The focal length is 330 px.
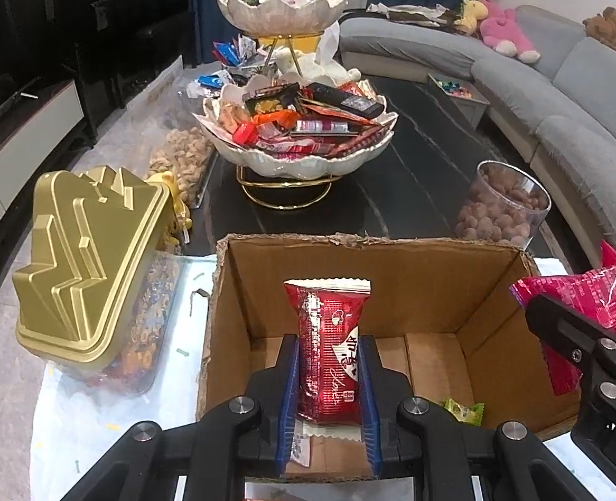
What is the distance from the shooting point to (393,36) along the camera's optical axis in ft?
4.682

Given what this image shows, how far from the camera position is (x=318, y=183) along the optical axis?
0.402m

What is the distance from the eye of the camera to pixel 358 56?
1540 millimetres

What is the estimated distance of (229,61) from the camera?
68.4cm

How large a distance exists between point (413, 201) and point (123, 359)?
44.4 cm

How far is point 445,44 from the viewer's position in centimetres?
142.3

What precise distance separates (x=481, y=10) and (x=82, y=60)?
8.200 ft

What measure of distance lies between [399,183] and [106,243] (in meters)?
0.437

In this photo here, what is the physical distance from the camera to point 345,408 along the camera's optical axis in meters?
0.103

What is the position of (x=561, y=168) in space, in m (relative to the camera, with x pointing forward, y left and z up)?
(0.856, -0.881, 0.298)

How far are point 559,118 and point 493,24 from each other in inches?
50.96

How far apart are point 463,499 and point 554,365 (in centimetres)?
9.5

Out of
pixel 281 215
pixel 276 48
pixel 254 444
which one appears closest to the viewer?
pixel 254 444

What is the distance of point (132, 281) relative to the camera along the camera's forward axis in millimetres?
250

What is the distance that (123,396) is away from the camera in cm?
27.0

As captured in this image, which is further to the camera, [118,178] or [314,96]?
[314,96]

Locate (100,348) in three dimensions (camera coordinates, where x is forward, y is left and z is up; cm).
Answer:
(20.5, 16.0, -7.3)

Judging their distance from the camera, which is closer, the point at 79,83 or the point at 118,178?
the point at 118,178

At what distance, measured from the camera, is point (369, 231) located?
439mm

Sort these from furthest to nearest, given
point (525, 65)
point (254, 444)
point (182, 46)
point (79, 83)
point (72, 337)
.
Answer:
point (182, 46) → point (525, 65) → point (79, 83) → point (72, 337) → point (254, 444)

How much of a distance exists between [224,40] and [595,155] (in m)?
2.345

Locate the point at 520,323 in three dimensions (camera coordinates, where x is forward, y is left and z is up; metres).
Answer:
(0.220, -0.173, -0.059)
